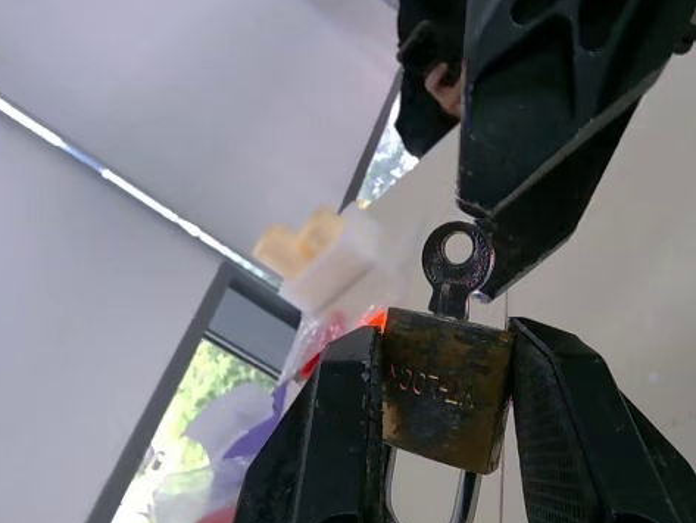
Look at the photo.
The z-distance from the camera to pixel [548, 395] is 7.2 cm.
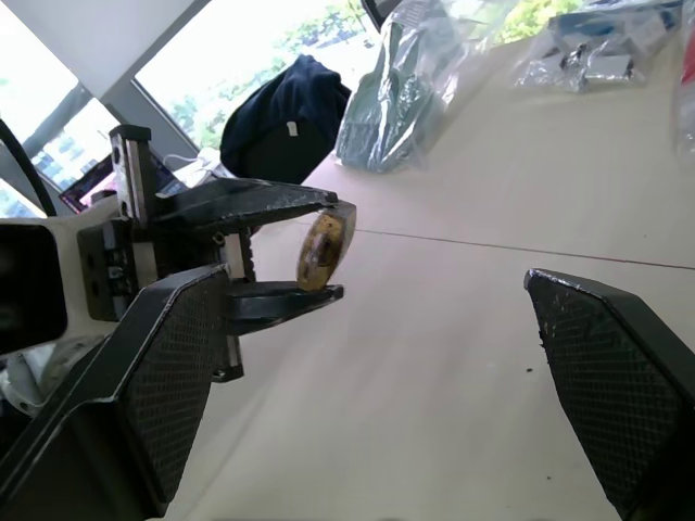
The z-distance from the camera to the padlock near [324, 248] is 12.7 cm.
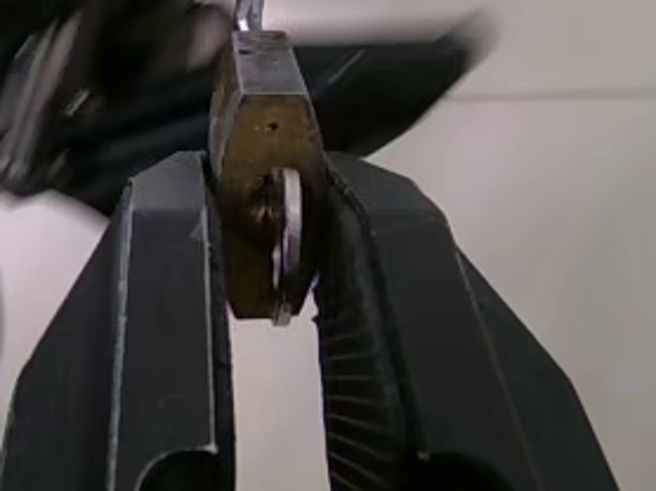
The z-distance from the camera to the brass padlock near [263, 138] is 9.0 cm.
